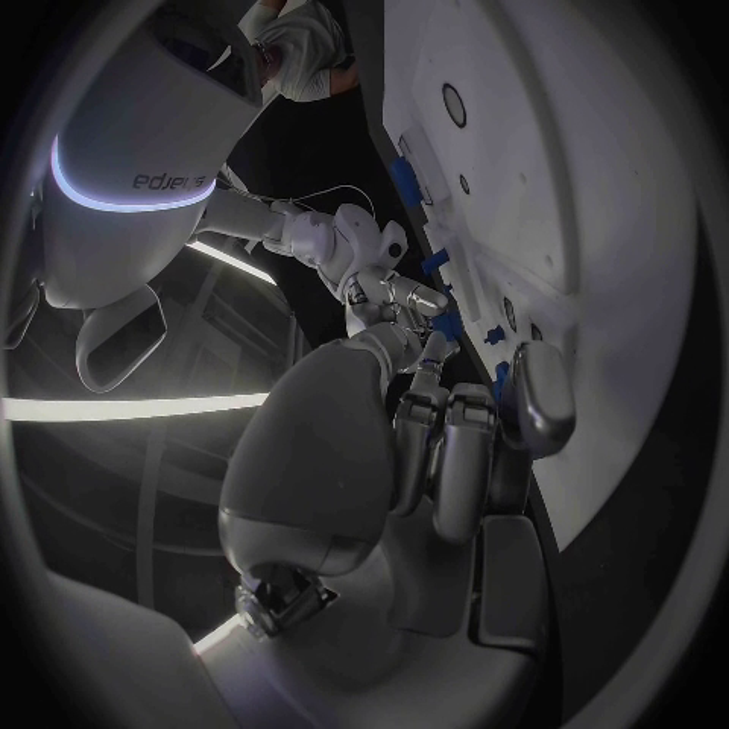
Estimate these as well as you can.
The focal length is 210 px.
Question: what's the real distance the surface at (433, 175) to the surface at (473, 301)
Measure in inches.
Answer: 4.8 inches

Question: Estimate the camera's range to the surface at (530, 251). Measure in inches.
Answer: 2.8 inches

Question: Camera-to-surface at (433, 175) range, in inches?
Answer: 5.9 inches

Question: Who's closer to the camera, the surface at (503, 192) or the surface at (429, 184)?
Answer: the surface at (503, 192)

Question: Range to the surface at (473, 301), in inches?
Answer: 8.7 inches

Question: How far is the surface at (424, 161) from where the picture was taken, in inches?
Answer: 5.6 inches

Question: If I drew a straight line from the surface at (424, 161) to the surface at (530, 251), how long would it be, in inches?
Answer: 5.0 inches

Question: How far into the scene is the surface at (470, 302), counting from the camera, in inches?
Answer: 8.7 inches

